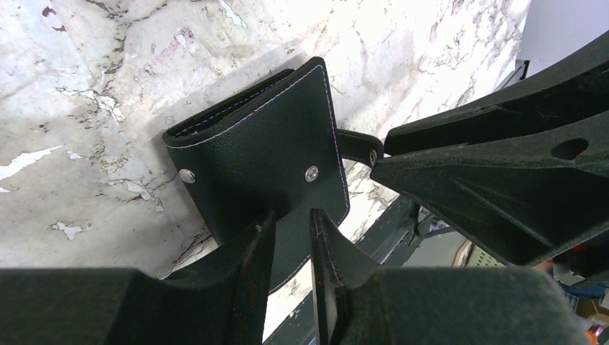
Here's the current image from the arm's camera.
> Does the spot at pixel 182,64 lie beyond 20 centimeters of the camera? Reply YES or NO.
NO
